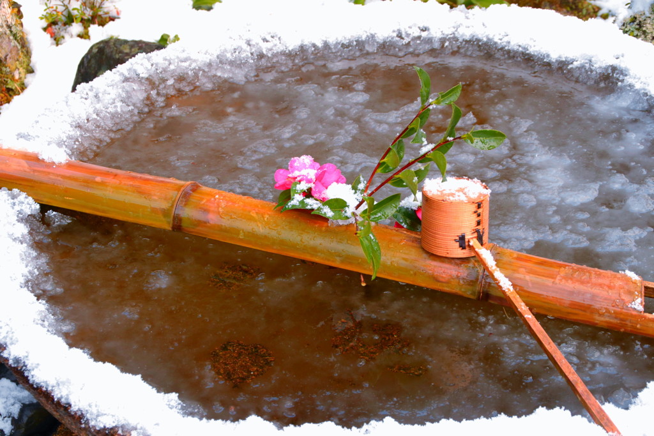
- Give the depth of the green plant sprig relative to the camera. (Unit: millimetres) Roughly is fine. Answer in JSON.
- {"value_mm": 940}
